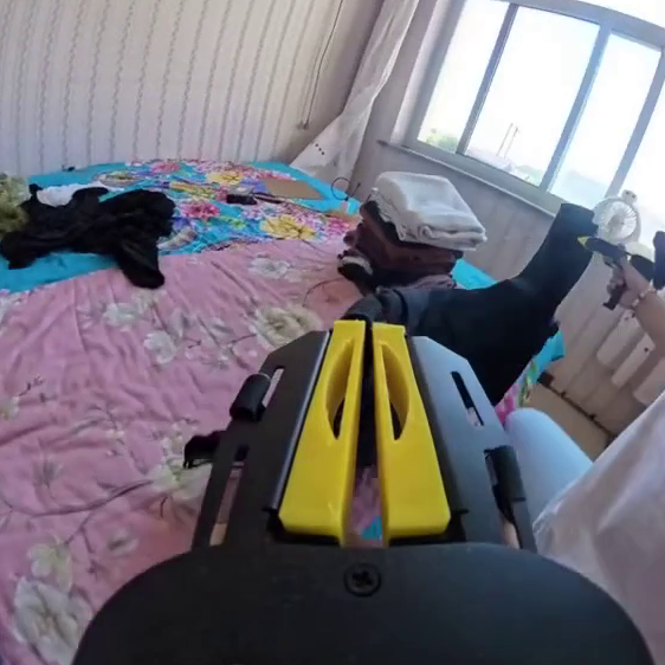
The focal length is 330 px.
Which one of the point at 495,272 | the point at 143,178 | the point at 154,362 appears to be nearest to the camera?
the point at 154,362

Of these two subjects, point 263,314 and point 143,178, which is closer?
point 263,314

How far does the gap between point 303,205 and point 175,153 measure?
107.6cm

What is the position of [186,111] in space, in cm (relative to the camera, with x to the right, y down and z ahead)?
(-100.5, -141.4, 180.0)

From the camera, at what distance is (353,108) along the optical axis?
7.334 ft

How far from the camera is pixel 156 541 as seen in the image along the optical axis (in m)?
0.405

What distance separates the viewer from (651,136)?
1151mm

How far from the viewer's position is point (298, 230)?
1.460 meters

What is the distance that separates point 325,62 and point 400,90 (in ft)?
2.072

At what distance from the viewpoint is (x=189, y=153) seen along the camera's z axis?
201.2 centimetres

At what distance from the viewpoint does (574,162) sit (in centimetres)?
160.4

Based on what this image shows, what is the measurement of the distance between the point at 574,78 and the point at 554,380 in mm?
2064

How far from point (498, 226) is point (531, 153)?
599mm

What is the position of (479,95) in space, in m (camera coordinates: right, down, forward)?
(1.034, -1.753, 1.903)

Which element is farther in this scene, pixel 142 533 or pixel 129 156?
pixel 129 156

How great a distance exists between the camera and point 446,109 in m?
2.147

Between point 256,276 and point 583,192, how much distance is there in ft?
6.749

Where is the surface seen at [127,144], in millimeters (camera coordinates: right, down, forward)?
(-1338, -1147, 1702)

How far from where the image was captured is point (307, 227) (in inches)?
58.99

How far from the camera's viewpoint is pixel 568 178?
1.666 metres

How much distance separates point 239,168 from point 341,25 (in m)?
1.415

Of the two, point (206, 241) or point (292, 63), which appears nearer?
point (206, 241)

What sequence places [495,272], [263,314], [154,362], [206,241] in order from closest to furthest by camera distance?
[154,362] < [263,314] < [206,241] < [495,272]
